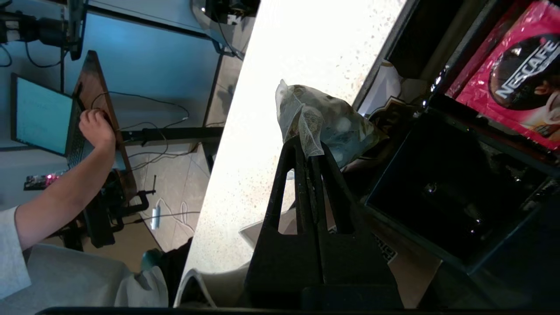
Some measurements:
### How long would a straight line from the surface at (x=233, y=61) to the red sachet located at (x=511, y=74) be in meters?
1.67

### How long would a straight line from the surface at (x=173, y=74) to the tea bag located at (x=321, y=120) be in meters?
1.72

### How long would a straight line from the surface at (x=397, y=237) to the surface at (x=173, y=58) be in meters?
1.66

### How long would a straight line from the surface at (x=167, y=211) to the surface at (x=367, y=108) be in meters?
2.46

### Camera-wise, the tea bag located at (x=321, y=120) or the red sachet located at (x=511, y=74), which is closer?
tea bag

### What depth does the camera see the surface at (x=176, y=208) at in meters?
2.30

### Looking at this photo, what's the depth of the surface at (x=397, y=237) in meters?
0.24

